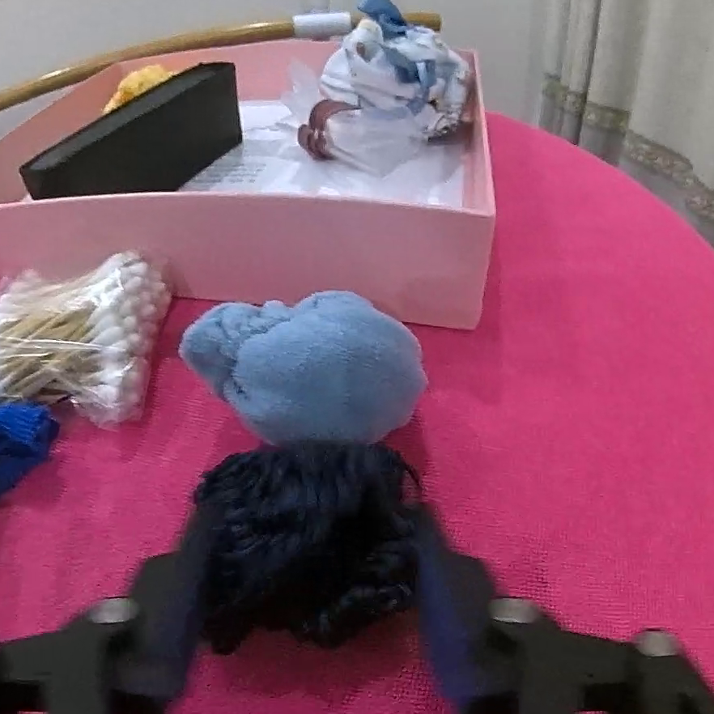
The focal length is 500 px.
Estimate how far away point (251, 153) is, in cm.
26.0
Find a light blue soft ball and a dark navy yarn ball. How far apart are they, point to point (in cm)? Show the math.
Light blue soft ball: pixel (316, 371), depth ~ 11.3 cm
Dark navy yarn ball: pixel (316, 541), depth ~ 9.7 cm
Difference across the image ~ 3.4 cm
Depth difference = 11.3 - 9.7 = 1.6 cm
Total distance = sqrt(difference across the image**2 + depth difference**2) = sqrt(3.4**2 + 1.6**2) = 3.8 cm
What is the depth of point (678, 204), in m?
0.84
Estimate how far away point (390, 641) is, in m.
0.10
